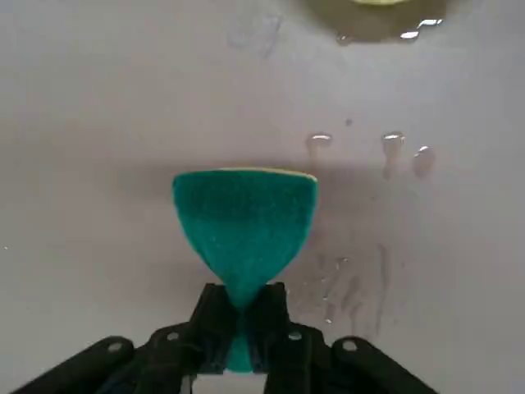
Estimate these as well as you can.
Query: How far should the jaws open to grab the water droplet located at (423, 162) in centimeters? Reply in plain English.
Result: About 1.2 cm.
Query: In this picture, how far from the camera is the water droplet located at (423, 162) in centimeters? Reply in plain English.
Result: Close to 19.2 cm.
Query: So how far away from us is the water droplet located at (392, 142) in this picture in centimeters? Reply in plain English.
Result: 19.2 cm, roughly.
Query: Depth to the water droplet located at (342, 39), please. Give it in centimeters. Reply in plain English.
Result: Approximately 18.4 cm.
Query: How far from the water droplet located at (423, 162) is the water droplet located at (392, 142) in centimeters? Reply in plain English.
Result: 2.2 cm
